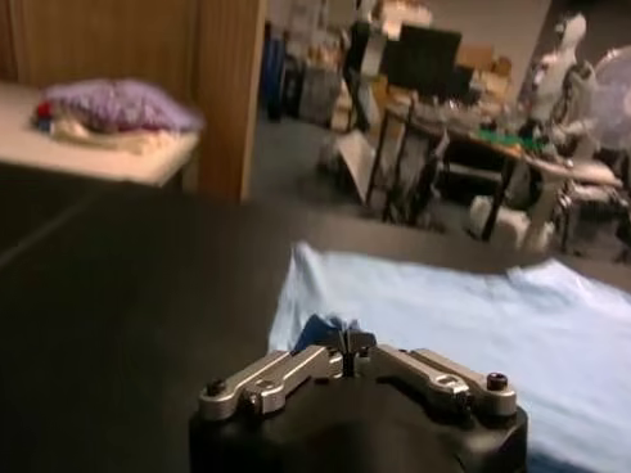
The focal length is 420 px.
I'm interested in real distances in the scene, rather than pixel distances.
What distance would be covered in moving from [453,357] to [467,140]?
71.79 inches

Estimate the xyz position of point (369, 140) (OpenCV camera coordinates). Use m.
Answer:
(0.510, -0.897, 3.957)

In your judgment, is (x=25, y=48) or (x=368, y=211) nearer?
(x=25, y=48)

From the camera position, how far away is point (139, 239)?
1.611 ft

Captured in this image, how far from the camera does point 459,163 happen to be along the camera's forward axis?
3.95 meters

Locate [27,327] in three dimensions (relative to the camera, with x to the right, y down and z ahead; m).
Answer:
(-0.224, 0.070, 0.332)

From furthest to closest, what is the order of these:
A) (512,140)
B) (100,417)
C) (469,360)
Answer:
(512,140) > (469,360) > (100,417)

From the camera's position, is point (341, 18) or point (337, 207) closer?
point (337, 207)

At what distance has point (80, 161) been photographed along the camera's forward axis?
2.285ft

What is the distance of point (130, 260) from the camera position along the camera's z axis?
1.467 feet

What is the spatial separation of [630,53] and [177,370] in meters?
1.82

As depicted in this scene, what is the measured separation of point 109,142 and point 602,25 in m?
7.76

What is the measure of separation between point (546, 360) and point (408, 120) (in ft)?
6.81

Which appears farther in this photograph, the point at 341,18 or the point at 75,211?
the point at 341,18

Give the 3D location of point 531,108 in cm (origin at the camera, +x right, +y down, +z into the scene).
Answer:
(141.2, -83.4, 270.7)

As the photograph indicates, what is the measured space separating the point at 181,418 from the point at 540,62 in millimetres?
2993

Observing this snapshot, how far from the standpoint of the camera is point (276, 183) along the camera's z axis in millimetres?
3343

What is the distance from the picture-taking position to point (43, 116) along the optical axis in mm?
780

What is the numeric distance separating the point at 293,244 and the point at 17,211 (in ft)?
1.07

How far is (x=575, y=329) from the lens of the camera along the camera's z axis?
48.8cm

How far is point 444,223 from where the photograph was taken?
3.19 meters

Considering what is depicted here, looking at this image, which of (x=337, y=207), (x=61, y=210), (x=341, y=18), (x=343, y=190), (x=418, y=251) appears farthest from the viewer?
(x=341, y=18)

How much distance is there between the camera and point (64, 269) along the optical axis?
411 millimetres
